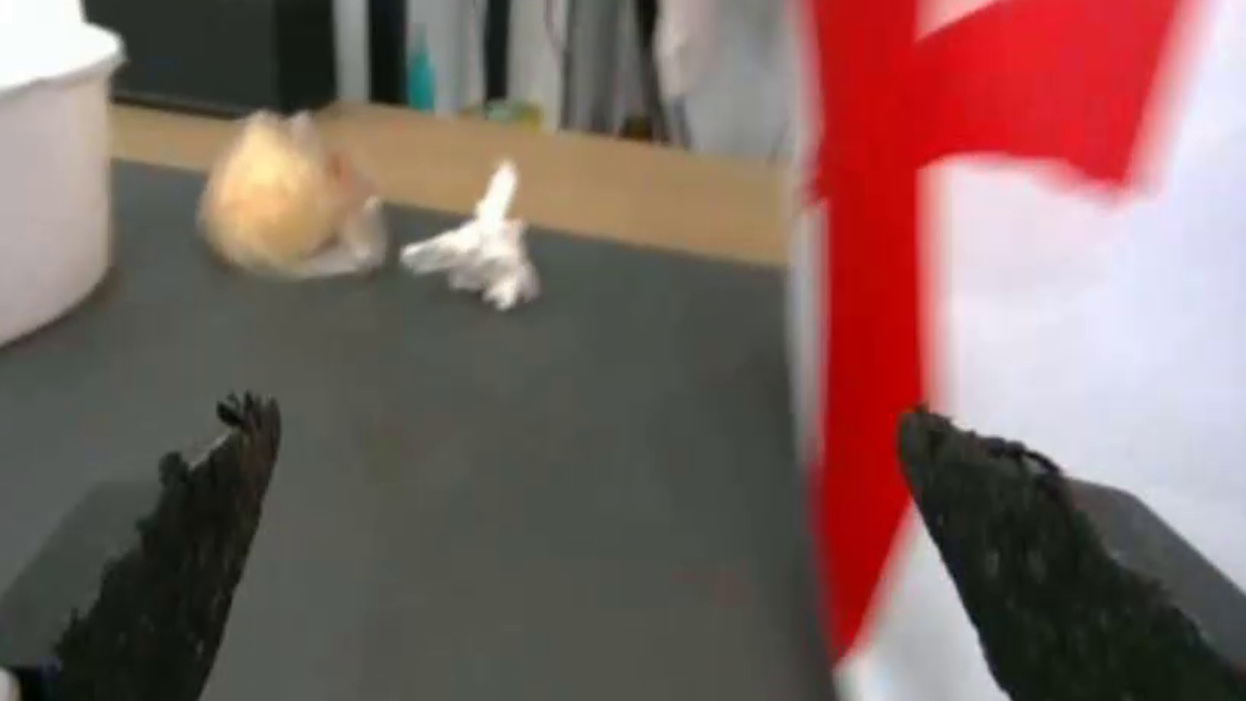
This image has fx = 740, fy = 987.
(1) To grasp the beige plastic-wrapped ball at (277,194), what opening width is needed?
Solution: Around 3.0 inches.
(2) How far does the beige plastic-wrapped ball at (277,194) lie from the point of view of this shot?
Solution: Around 16.5 inches.
